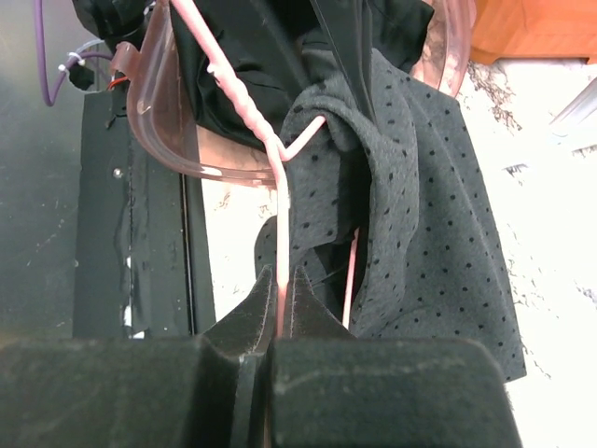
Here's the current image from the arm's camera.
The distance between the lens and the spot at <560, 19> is 42.6 cm.
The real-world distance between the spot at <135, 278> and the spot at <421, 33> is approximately 45.6 cm.
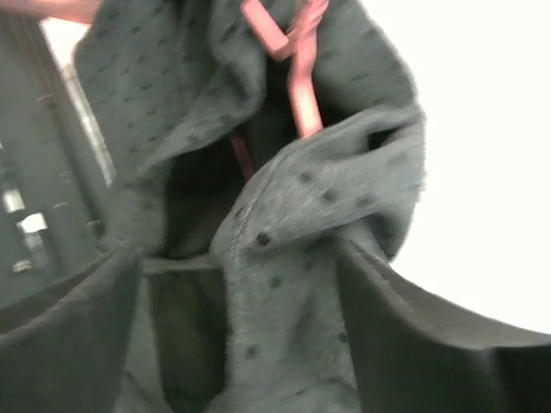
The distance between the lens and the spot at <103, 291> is 10.4 cm.
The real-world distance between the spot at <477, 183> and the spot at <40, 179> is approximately 47.2 cm.
